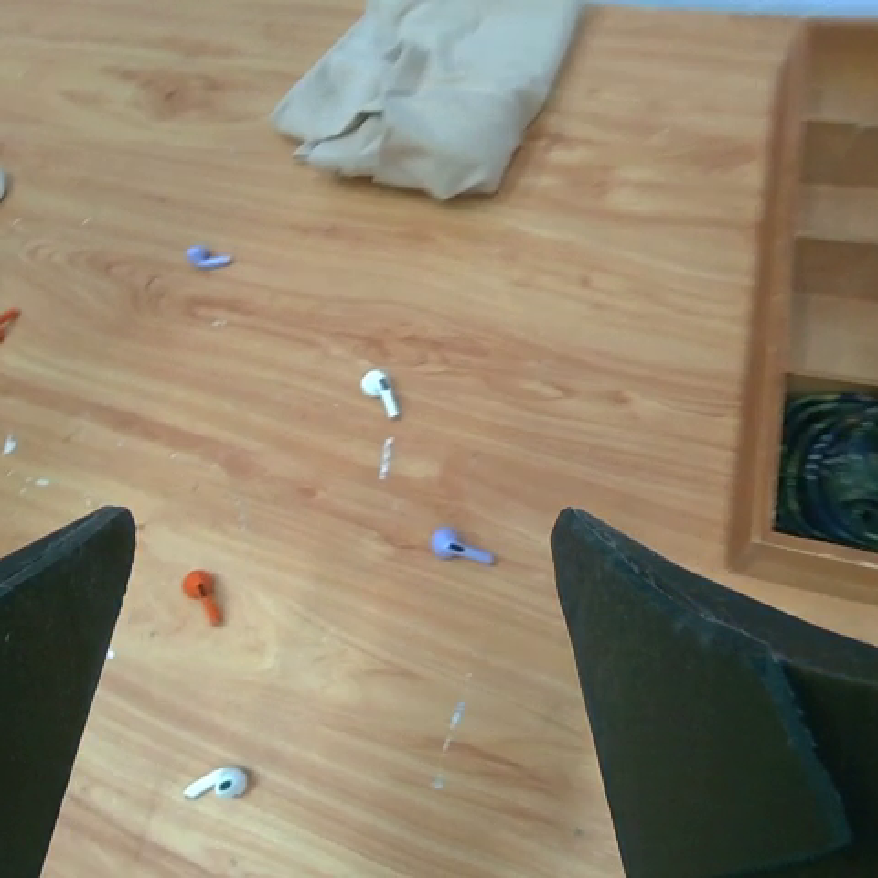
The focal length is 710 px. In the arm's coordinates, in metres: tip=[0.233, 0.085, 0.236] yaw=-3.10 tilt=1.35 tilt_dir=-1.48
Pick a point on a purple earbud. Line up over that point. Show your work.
Purple earbud: pixel (447, 544)
Spot straight below the gripper: (443, 684)
Offset right in the picture ≈ 0.006 m
Offset up in the picture ≈ 0.068 m
Picture right, in the arm's axes = (cos(yaw), sin(yaw)) = (cos(-3.10), sin(-3.10)) = (-0.999, -0.042)
Picture up, in the arm's axes = (-sin(yaw), cos(yaw)) = (0.042, -0.999)
Move = offset right * picture right + offset up * picture up = 0.006 * (-0.999, -0.042) + 0.068 * (0.042, -0.999) = (-0.003, -0.068) m
Target = tip + move = (0.233, 0.085) + (-0.003, -0.068) = (0.230, 0.017) m
Distance to move = sqrt((-0.003)^2 + (-0.068)^2) = 0.068 m
Lined up before the move (within 0.02 m)? 0.068 >= 0.02, so no
